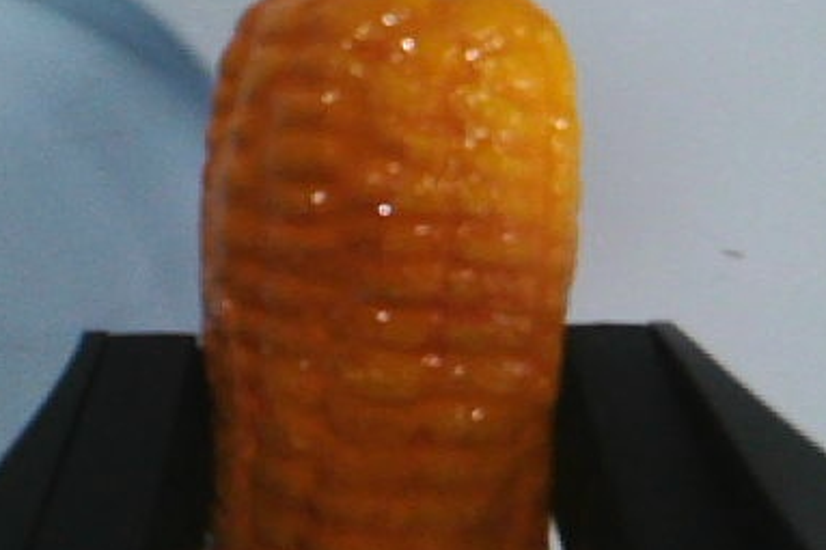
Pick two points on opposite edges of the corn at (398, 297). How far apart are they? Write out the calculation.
Actual size ≈ 3.6 cm
Edge pixels: (203, 292), (565, 302)
Size in the image = √((565 - 203)² + (302 - 292)²) = 362 px
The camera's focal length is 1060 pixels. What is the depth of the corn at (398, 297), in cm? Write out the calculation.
Distance = focal length × actual size / size in the image = 1060 × 3.6 / 362 = 10.5 cm
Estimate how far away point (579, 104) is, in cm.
21.2
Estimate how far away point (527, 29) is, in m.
0.104
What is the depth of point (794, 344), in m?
0.209
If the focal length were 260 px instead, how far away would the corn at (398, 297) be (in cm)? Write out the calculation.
Distance = focal length × actual size / size in the image = 260 × 3.6 / 362 = 2.6 cm
